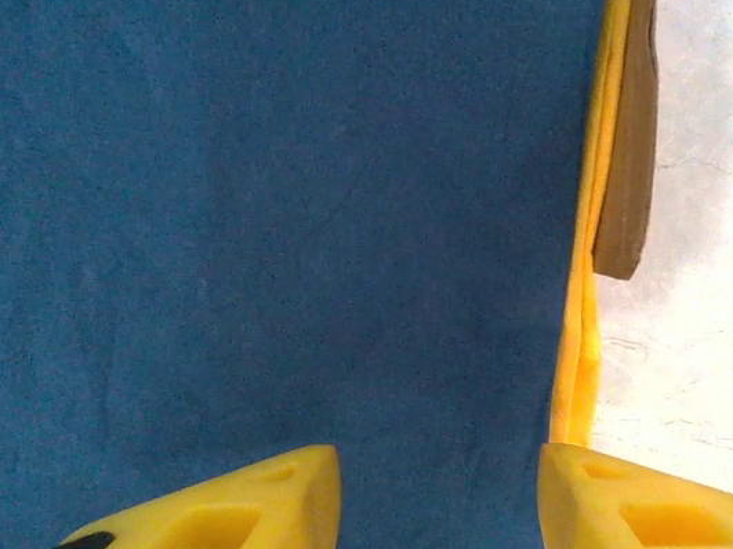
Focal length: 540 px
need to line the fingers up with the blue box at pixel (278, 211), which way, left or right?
Left
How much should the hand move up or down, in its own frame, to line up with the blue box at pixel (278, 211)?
Up 4.1 cm
